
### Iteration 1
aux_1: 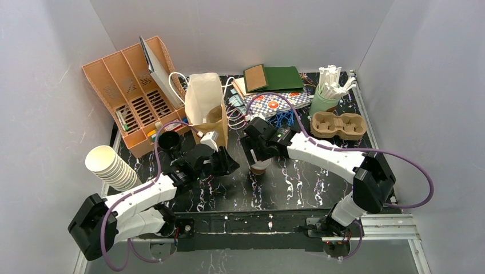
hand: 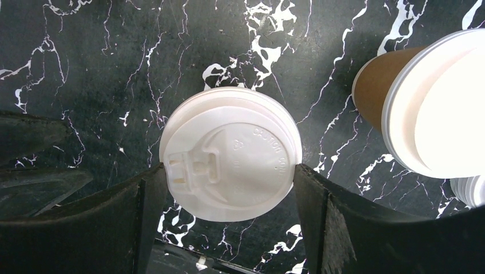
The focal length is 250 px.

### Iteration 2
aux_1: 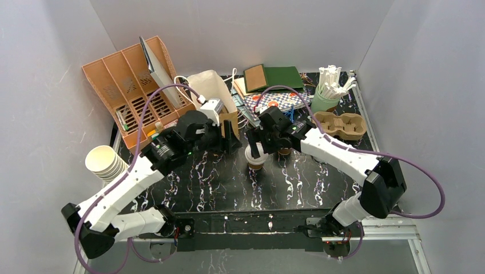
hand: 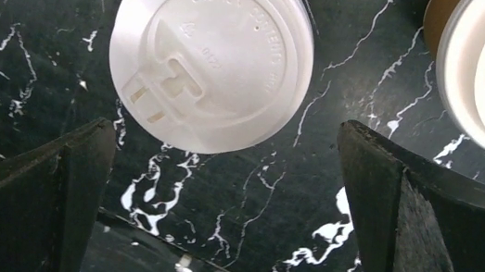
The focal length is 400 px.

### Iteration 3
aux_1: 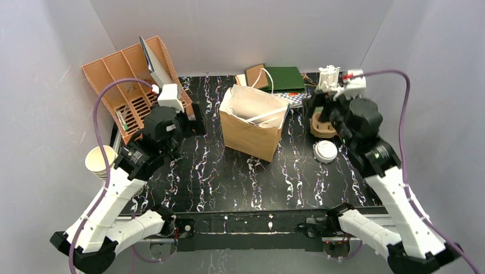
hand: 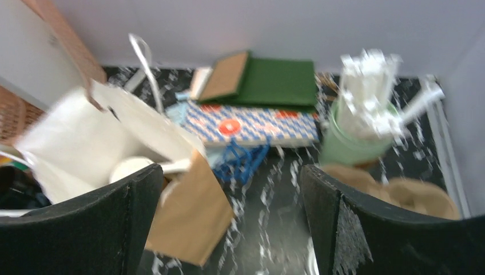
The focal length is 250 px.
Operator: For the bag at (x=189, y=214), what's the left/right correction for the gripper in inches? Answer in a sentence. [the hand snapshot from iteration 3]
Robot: Laterally, the bag at (x=189, y=214) lies away from the gripper tips by 2.3 inches to the left.
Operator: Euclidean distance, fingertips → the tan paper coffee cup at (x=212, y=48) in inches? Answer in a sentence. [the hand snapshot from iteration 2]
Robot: The distance separating the tan paper coffee cup at (x=212, y=48) from the fingertips is 1.3 inches.
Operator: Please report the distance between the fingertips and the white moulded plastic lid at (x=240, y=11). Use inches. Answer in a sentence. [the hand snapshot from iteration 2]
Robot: The straight-line distance between the gripper tips and the white moulded plastic lid at (x=240, y=11) is 1.8 inches.
